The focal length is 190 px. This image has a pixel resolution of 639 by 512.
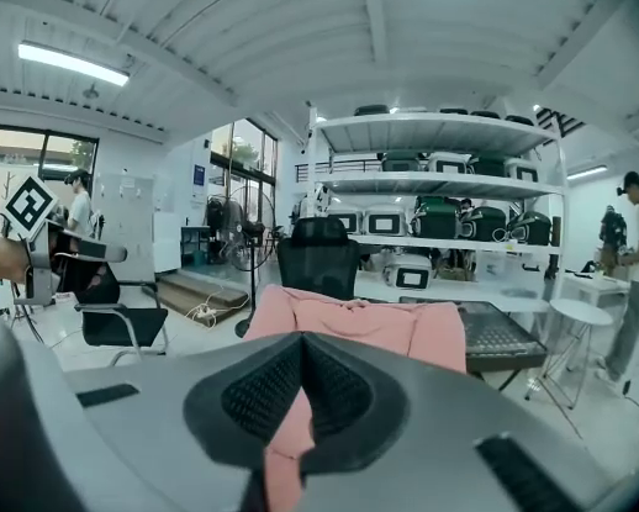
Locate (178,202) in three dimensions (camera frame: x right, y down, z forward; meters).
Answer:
(-3.026, -1.105, 3.252)

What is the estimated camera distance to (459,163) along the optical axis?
46.03 inches

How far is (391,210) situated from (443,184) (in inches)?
18.41

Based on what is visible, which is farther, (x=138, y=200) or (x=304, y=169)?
(x=304, y=169)

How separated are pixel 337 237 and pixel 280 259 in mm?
385

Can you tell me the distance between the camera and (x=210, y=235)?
3994 mm

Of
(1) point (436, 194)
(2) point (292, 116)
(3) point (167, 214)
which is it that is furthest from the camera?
(2) point (292, 116)

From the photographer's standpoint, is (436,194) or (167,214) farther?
(167,214)

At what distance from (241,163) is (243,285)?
15.908 feet

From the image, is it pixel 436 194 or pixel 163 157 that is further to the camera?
pixel 163 157

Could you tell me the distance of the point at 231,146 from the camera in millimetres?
4911

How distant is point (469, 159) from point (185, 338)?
3.001 meters

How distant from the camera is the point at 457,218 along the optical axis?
1.186 metres

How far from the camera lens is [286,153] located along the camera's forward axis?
7.671m

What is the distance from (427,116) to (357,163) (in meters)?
6.660

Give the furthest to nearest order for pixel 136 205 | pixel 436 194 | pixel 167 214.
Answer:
pixel 167 214 > pixel 136 205 > pixel 436 194

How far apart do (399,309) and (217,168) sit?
580.5 centimetres

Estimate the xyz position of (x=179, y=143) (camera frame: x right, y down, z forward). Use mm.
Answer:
(-2748, -2196, 2701)

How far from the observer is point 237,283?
2.558 m

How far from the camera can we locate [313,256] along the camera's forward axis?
1.179m

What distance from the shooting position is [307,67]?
154.4 centimetres

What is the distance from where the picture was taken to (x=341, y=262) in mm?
1183

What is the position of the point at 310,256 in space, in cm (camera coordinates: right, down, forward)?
(-5.8, 0.1, 117.6)
